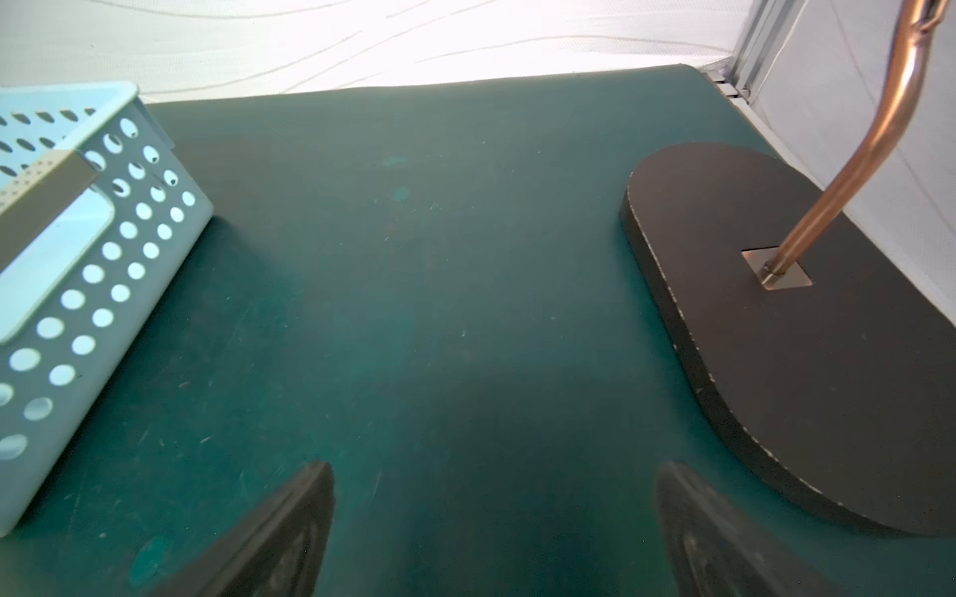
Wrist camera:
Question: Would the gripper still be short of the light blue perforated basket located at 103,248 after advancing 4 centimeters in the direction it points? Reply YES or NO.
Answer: YES.

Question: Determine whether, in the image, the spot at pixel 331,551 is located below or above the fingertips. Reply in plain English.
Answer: The spot at pixel 331,551 appears below the fingertips in the image.

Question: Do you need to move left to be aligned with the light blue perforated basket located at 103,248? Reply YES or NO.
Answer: YES.

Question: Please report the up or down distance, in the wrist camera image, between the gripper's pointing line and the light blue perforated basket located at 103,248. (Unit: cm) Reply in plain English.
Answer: 2.8 centimeters up in the wrist view.

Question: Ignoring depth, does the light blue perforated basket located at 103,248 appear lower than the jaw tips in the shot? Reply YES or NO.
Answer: NO.

